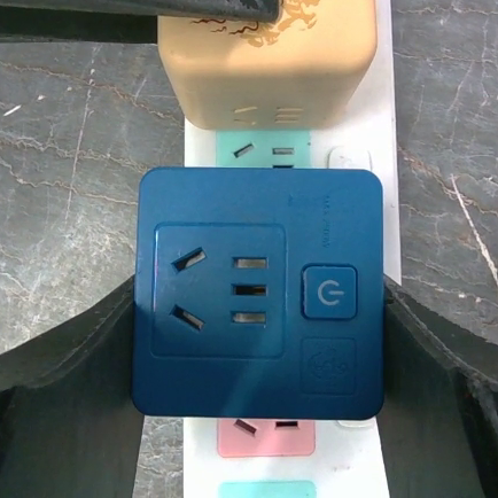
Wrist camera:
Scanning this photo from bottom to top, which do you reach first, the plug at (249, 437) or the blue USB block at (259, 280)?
The plug

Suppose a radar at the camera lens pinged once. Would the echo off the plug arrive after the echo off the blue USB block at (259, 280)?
Yes

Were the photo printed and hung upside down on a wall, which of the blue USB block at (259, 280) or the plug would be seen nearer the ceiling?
The plug

